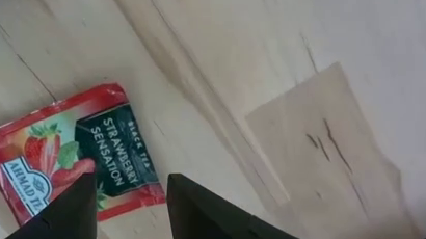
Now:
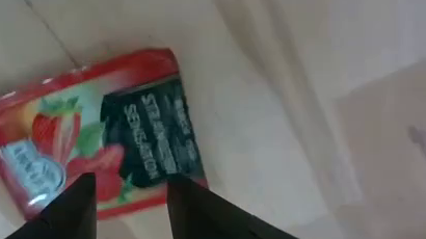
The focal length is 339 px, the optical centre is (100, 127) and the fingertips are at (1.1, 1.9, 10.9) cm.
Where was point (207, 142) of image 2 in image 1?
[156, 153]
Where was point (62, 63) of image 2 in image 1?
[45, 99]
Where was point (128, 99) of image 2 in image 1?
[93, 122]
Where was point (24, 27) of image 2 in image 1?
[17, 74]
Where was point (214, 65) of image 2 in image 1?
[153, 94]
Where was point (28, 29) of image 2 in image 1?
[20, 76]
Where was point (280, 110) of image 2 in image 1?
[207, 126]
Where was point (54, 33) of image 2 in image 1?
[37, 77]
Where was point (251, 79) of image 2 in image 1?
[181, 103]
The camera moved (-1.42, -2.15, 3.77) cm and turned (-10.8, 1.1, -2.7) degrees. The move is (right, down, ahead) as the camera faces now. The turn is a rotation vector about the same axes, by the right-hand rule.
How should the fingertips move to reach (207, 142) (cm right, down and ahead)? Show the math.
Same point in image 1: (156, 153)
Lens distortion: small
With the camera's turn undone = (156, 153) rotated by (10.8, -1.1, 2.7) degrees = (150, 91)
Shift in x = 150 - 207 = -57 px
Pixels from centre = 150 - 100 = 50 px
Depth = (focal length * move right - pixels from centre * move ahead) / shift = (339 * (-1.42) - 50 * 3.77) / (-57) = (-481.38 - 188.5) / (-57) = -669.88 / (-57) = 11.8 cm
Right of the camera = (x - centre x) * depth / focal length = (207 - 100) * 11.8 / 339 = 3.7 cm
Down from the camera = (y - centre y) * depth / focal length = (142 - 127) * 11.8 / 339 = 0.5 cm
Offset = (right, down, depth) - fingertips = (3.7, 0.5, 11.8) - (1.1, 1.9, 10.9) = (2.6, -1.4, 0.9) cm
Between the fingers? maybe
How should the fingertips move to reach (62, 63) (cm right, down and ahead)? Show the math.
Same point in image 1: (45, 99)
Lens distortion: small
With the camera's turn undone = (45, 99) rotated by (10.8, -1.1, 2.7) degrees = (39, 30)
Shift in y = 30 - 63 = -33 px
Pixels from centre = 30 - 127 = -97 px
Depth = (focal length * move down - pixels from centre * move ahead) / shift = (339 * (-2.15) - (-97) * 3.77) / (-33) = (-728.85 - (-365.69)) / (-33) = -363.16 / (-33) = 11.0 cm
Right of the camera = (x - centre x) * depth / focal length = (62 - 100) * 11.0 / 339 = -1.2 cm
Down from the camera = (y - centre y) * depth / focal length = (63 - 127) * 11.0 / 339 = -2.1 cm
Offset = (right, down, depth) - fingertips = (-1.2, -2.1, 11.0) - (1.1, 1.9, 10.9) = (-2.3, -4.0, 0.1) cm
Between the fingers? no
